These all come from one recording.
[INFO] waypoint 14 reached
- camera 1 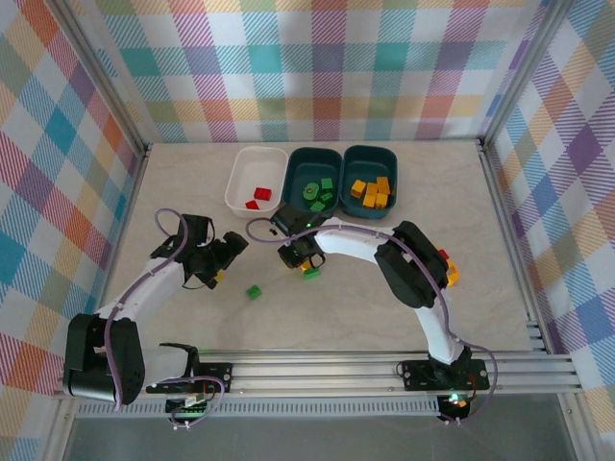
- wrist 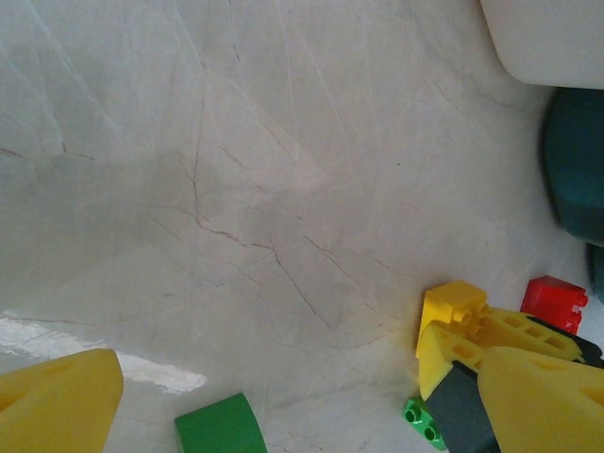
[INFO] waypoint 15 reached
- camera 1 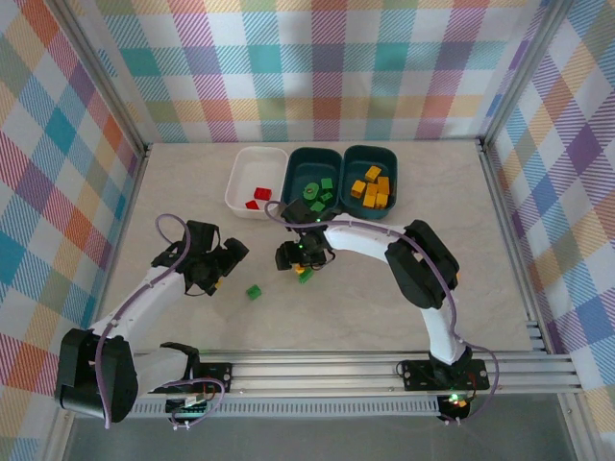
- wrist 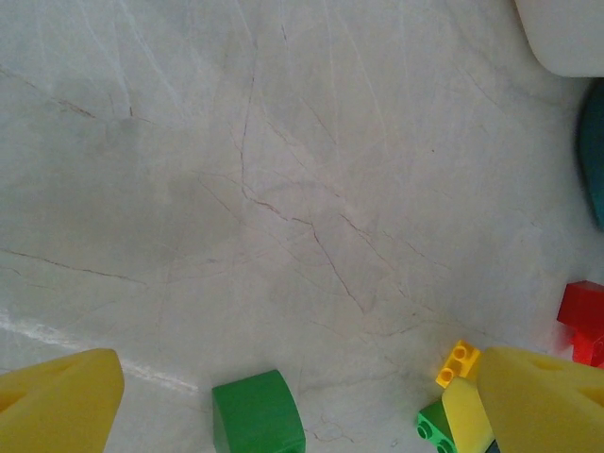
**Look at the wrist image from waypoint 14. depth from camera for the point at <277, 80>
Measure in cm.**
13.6

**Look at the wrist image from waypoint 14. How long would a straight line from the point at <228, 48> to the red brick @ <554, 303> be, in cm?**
30.5

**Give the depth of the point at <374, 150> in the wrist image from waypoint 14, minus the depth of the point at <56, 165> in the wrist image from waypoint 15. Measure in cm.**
5.7

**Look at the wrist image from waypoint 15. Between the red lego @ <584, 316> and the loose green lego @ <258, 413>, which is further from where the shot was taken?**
red lego

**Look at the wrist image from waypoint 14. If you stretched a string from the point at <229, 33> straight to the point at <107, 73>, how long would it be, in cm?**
4.1

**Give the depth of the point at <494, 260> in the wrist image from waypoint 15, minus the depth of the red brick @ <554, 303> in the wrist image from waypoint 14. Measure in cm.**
-5.5

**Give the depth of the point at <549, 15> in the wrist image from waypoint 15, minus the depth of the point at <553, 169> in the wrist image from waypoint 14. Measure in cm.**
-7.2

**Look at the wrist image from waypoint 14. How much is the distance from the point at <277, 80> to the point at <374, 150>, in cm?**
5.8

